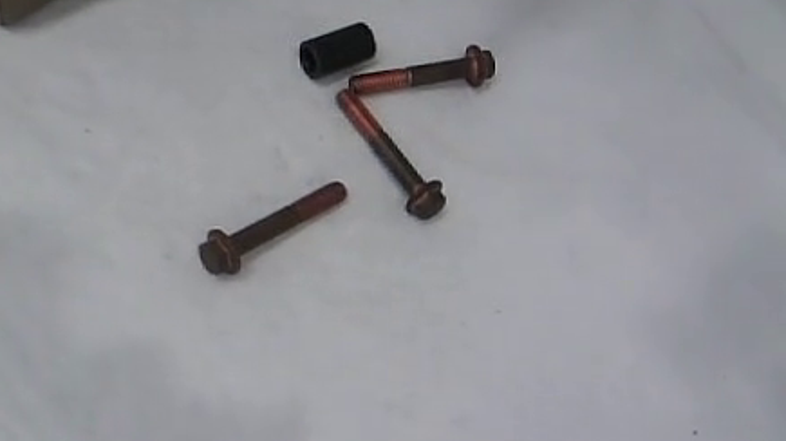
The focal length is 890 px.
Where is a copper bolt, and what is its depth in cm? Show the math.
Position in the image: (474, 67)
Edge pixels: (359, 74), (494, 65)
Size in pixels = sqrt((494 - 359)^2 + (74 - 65)^2) = 135 px
True size ≈ 6.8 cm
Depth = focal length * true size / size in pixels = 890 * 6.8 / 135 = 44.8 cm
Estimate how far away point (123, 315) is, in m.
0.35
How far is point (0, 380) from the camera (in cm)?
32.9
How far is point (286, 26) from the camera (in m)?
0.43
